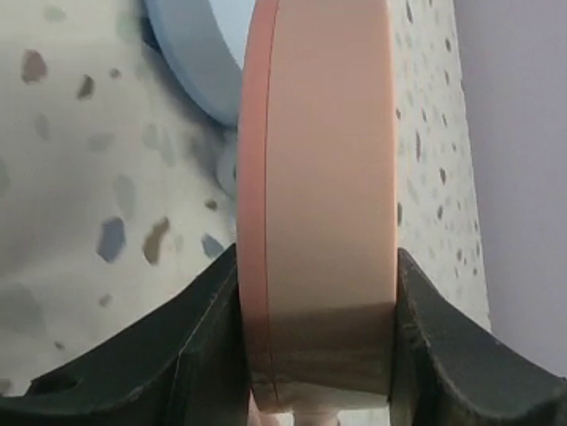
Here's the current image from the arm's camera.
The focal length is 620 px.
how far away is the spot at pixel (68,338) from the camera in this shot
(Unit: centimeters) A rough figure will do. 21 centimeters
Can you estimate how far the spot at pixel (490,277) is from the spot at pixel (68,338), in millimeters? 619 millimeters
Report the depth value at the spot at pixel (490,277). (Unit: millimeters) 737 millimeters
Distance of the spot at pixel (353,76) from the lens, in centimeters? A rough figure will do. 10 centimeters
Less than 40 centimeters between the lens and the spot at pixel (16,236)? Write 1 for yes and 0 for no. 1
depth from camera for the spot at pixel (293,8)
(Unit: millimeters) 113 millimeters
